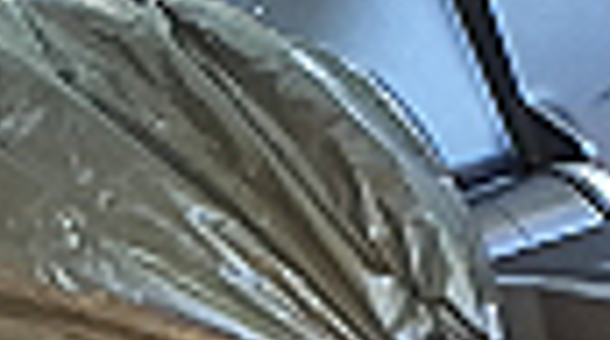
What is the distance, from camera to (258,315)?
0.124 meters

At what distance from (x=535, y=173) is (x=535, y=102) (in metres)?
0.100

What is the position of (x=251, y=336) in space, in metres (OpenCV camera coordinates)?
(-0.010, 0.031, 0.122)

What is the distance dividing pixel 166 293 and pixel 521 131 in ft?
1.464

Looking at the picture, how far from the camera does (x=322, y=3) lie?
0.540 meters

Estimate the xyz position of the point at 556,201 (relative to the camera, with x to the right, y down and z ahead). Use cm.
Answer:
(16.1, 2.0, 40.8)

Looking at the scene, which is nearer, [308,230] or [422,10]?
[308,230]

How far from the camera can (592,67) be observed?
1.769 feet

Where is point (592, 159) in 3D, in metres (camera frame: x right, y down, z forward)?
(0.214, -0.008, 0.472)

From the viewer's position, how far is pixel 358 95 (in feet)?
0.534

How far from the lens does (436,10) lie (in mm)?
556

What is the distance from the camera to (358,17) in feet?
1.776

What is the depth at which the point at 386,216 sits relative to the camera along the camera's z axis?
0.444 ft

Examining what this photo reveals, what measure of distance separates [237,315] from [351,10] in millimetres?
451

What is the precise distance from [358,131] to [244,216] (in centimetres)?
3.3

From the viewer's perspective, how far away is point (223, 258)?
130mm

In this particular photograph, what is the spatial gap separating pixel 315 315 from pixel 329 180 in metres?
0.031

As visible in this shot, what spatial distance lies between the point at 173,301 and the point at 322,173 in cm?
4.1

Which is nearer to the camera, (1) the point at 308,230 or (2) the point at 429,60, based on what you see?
(1) the point at 308,230

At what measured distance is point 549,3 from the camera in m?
0.541
